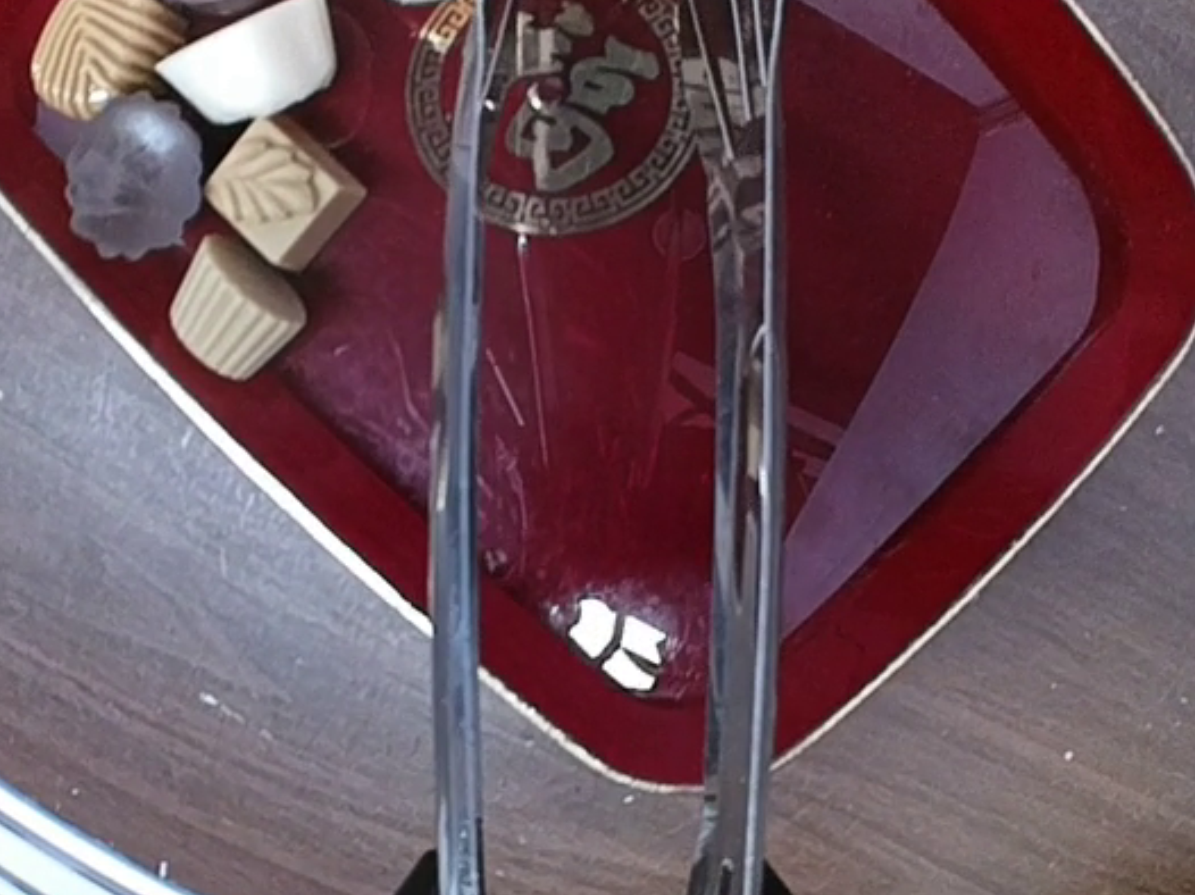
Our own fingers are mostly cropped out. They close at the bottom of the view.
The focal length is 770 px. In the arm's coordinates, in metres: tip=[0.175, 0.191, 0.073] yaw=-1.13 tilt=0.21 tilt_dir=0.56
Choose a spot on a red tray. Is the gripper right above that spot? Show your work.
Red tray: at (1000, 237)
Going straight down, the gripper lands at: (597, 689)
Gap right in the image ~ 0.082 m
Gap up in the image ~ 0.089 m
Image right, in the arm's axes = (cos(yaw), sin(yaw)) = (cos(-1.13), sin(-1.13)) = (0.427, -0.904)
Image up, in the arm's axes = (-sin(yaw), cos(yaw)) = (0.904, 0.427)
Move = gap right * image right + gap up * image up = 0.082 * (0.427, -0.904) + 0.089 * (0.904, 0.427) = (0.115, -0.036) m
Goal = tip + move = (0.175, 0.191) + (0.115, -0.036) = (0.290, 0.155) m
Length of the move = sqrt(0.115**2 + (-0.036)**2) = 0.121 m
Lined up (within 0.02 m)? 0.121 >= 0.02, so no
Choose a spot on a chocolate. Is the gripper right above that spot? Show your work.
Chocolate: at (278, 185)
Going straight down, the gripper lands at: (597, 689)
Gap right in the image ~ -0.052 m
Gap up in the image ~ 0.096 m
Image right, in the arm's axes = (cos(yaw), sin(yaw)) = (cos(-1.13), sin(-1.13)) = (0.427, -0.904)
Image up, in the arm's axes = (-sin(yaw), cos(yaw)) = (0.904, 0.427)
Move = gap right * image right + gap up * image up = -0.052 * (0.427, -0.904) + 0.096 * (0.904, 0.427) = (0.065, 0.088) m
Goal = tip + move = (0.175, 0.191) + (0.065, 0.088) = (0.240, 0.279) m
Length of the move = sqrt(0.065**2 + 0.088**2) = 0.109 m
Lined up (within 0.02 m)? 0.109 >= 0.02, so no
